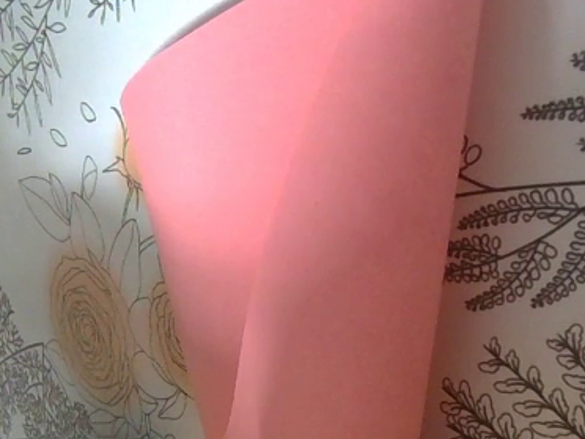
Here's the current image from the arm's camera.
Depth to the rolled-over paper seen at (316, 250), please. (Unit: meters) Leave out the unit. 0.093
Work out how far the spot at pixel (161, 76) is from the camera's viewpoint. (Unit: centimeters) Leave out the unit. 11.9
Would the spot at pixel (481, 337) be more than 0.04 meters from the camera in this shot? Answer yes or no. Yes
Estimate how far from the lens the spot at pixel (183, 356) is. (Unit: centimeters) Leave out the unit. 13.1
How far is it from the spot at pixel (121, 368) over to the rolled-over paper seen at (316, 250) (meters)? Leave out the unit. 0.079
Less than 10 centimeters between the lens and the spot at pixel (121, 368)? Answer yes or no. No
